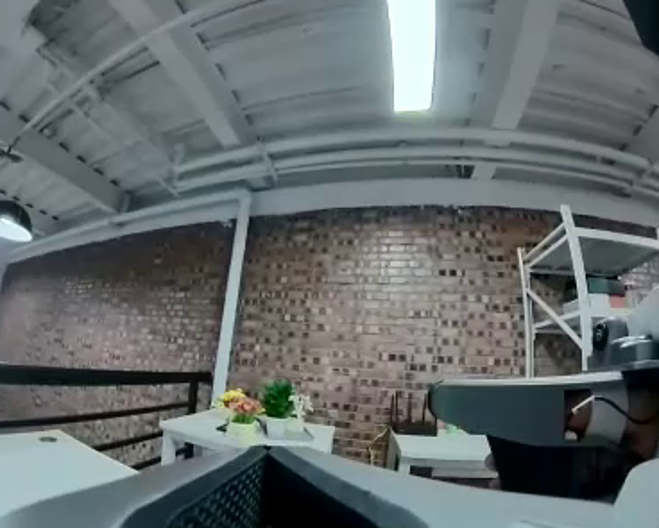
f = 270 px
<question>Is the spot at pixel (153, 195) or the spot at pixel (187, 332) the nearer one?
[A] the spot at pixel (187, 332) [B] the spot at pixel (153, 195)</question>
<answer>[A] the spot at pixel (187, 332)</answer>
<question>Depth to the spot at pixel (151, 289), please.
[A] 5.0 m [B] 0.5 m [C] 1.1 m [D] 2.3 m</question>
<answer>[D] 2.3 m</answer>
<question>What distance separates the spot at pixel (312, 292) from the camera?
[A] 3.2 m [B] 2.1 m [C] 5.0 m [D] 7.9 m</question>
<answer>[B] 2.1 m</answer>
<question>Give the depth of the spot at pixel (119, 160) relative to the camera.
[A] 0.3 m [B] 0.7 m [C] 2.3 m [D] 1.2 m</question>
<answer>[C] 2.3 m</answer>
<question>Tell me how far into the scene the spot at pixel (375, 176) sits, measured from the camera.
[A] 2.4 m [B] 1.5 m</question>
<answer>[A] 2.4 m</answer>
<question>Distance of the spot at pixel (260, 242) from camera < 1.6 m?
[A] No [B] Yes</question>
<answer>[A] No</answer>
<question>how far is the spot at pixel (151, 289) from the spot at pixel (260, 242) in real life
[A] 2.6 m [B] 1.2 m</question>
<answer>[B] 1.2 m</answer>
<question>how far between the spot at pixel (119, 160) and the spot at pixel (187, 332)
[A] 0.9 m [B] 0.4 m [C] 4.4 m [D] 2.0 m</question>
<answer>[D] 2.0 m</answer>
